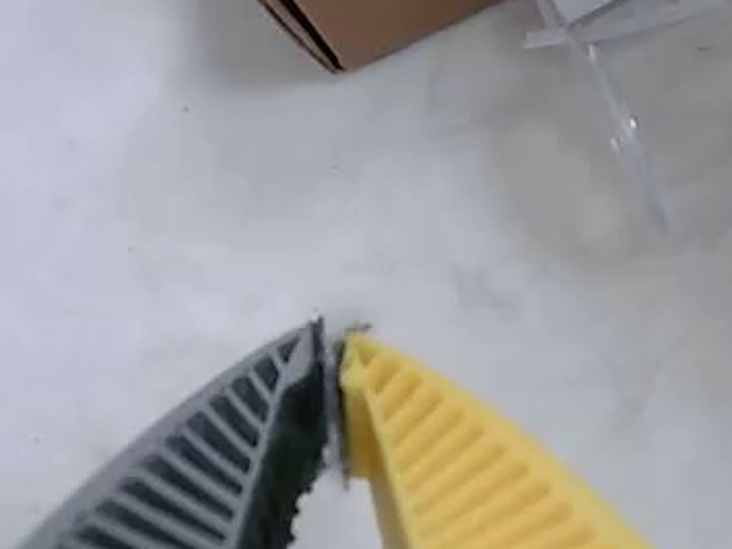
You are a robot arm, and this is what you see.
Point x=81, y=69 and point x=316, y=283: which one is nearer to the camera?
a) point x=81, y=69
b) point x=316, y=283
b) point x=316, y=283
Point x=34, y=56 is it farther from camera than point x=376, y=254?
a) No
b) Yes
b) Yes
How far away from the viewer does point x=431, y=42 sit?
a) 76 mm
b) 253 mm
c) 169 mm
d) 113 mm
b) 253 mm
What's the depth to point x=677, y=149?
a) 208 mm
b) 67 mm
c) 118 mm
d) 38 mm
a) 208 mm
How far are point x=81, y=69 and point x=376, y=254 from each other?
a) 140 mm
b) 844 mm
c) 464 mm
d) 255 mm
a) 140 mm
